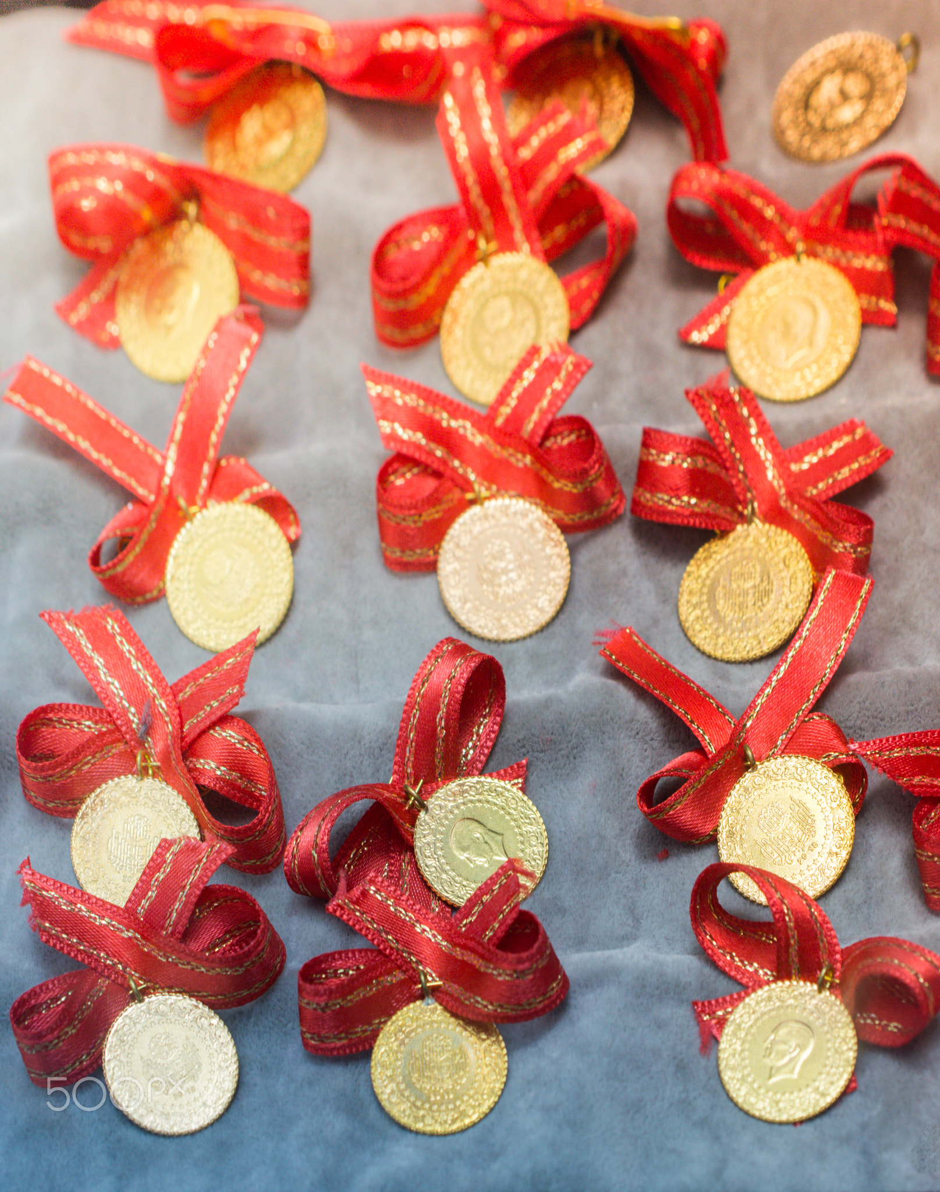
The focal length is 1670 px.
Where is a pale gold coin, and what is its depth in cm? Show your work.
Location: (499, 320)
Opposite edges: (454, 384), (543, 261)
Apparent size = √((543 - 454)² + (384 - 261)²) = 152 px
Physical size ≈ 2.0 cm
Distance from the camera = focal length · physical size / apparent size = 1670 · 2.0 / 152 = 22.0 cm
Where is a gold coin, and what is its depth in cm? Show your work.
Location: (173, 297)
Opposite edges: (149, 376), (195, 223)
Apparent size = √((195 - 149)² + (376 - 223)²) = 160 px
Physical size ≈ 2.2 cm
Distance from the camera = focal length · physical size / apparent size = 1670 · 2.2 / 160 = 23.0 cm
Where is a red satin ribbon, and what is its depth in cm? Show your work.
Location: (141, 953)
Opposite edges: (10, 1020), (250, 896)
Apparent size = √((250 - 10)² + (1020 - 896)²) = 270 px
Physical size ≈ 3.0 cm
Distance from the camera = focal length · physical size / apparent size = 1670 · 3.0 / 270 = 18.6 cm
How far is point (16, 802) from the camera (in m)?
0.200
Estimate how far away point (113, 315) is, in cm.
22.7
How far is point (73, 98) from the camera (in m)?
0.236
